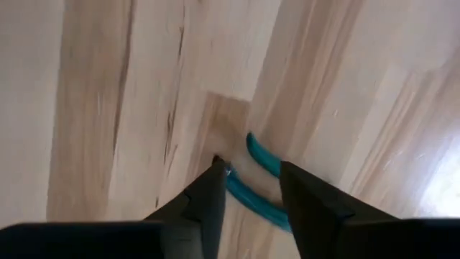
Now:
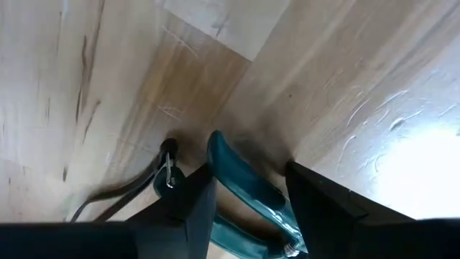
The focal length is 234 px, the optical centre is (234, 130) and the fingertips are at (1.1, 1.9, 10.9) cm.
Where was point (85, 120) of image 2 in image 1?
[170, 158]
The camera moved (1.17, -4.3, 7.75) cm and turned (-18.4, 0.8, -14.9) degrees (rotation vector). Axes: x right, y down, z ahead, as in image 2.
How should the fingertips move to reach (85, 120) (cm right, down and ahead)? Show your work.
Same point in image 1: (170, 158)
Lens distortion: small
Without the rotation = (170, 158) rotated by (18.4, -0.8, 14.9) degrees = (170, 64)
Parallax in x = 170 − 85 = 85 px
Pixels from centre = 170 − 234 = -64 px
Depth = (focal length × move right − pixels from centre × move ahead) / parallax = (234 × 1.17 − (-64) × 7.75) / 85 = (273.78 − (-496)) / 85 = 769.78 / 85 = 9.1 cm
Right of the camera = (x − centre x) × depth / focal length = (85 − 234) × 9.1 / 234 = -5.8 cm
Down from the camera = (y − centre y) × depth / focal length = (120 − 130) × 9.1 / 234 = -0.4 cm
Offset = (right, down, depth) − fingertips = (-5.8, -0.4, 9.1) − (1.1, 1.9, 10.9) = (-6.9, -2.3, -1.8) cm
Between the fingers? no
